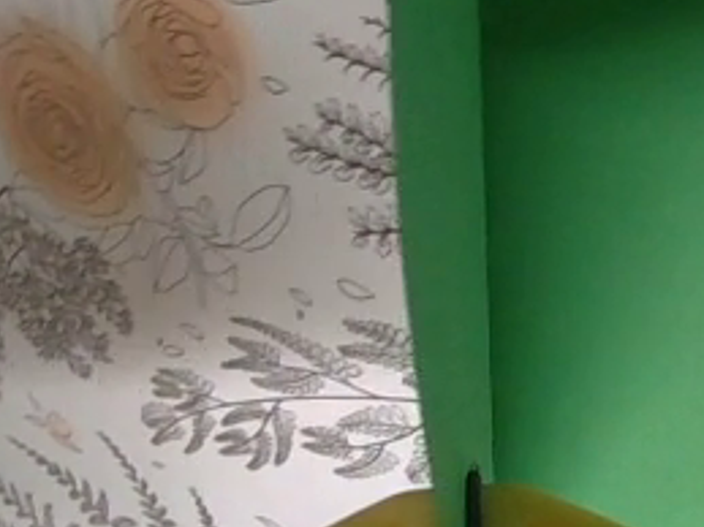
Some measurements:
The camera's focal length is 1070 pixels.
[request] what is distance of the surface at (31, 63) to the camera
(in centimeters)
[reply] Estimated at 20.2 cm.
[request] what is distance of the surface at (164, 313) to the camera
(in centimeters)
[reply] Estimated at 21.7 cm.
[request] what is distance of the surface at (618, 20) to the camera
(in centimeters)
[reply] Estimated at 11.6 cm.
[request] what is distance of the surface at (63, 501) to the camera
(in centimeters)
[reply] Estimated at 29.0 cm.
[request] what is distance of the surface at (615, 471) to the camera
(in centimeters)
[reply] Estimated at 15.4 cm.
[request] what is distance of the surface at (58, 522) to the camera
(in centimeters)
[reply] Estimated at 29.9 cm.
